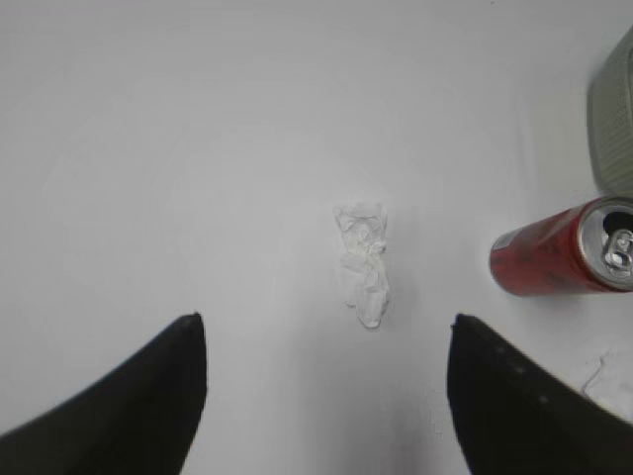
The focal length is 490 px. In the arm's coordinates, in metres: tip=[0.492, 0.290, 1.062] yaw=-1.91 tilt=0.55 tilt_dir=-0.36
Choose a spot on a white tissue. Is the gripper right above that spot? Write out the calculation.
White tissue: pixel (361, 222)
Spot straight below the gripper: (316, 321)
Error right in the picture ≈ 0.036 m
Error up in the picture ≈ 0.082 m
Picture right, in the arm's axes = (cos(yaw), sin(yaw)) = (cos(-1.91), sin(-1.91)) = (-0.333, -0.943)
Picture up, in the arm's axes = (-sin(yaw), cos(yaw)) = (0.943, -0.333)
Move = error right × picture right + error up × picture up = 0.036 × (-0.333, -0.943) + 0.082 × (0.943, -0.333) = (0.065, -0.061) m
Goal = tip + move = (0.492, 0.290) + (0.065, -0.061) = (0.557, 0.229) m
Distance to move = √(0.065² + (-0.061)²) = 0.089 m
Lined up (within 0.02 m)? 0.089 ≥ 0.02, so no
